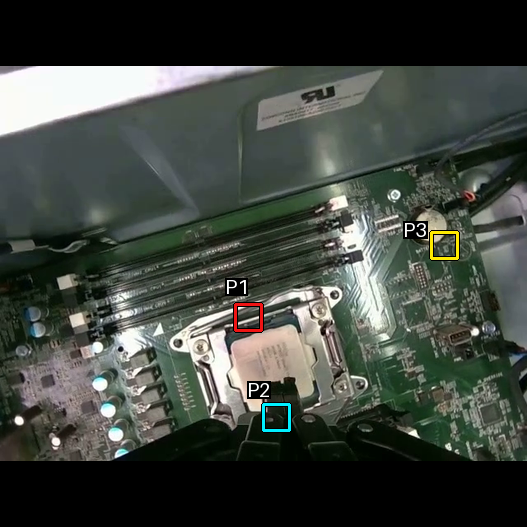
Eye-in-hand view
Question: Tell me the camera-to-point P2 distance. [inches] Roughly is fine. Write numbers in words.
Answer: Four inches

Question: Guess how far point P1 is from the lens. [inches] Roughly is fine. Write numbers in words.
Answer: Seven inches

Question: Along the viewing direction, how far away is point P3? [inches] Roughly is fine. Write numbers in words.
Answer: Eight inches

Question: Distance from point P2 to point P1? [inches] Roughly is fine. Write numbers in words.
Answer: Three inches

